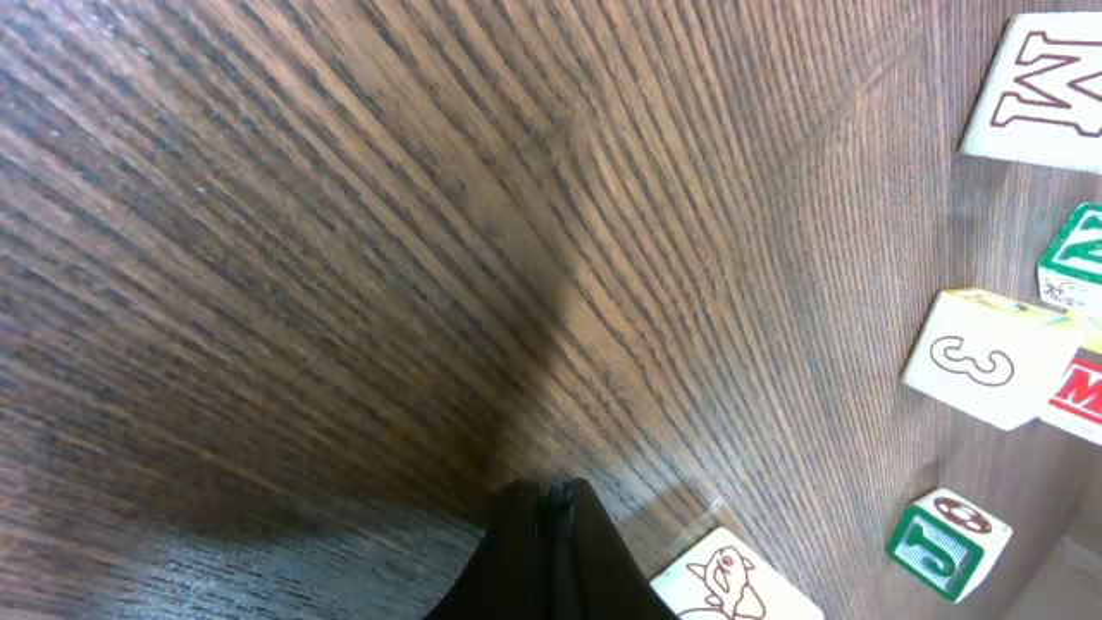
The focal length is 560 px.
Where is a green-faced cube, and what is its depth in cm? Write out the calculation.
Position in the image: (951, 539)
Endpoints: (922, 580), (971, 503)
Size in the image = sqrt((971 - 922)^2 + (580 - 503)^2) = 91 px
Actual size ≈ 3.9 cm
Depth = focal length * actual size / size in the image = 560 * 3.9 / 91 = 24.0 cm
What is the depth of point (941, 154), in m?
0.131
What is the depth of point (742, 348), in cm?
11.6
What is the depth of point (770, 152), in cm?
9.7
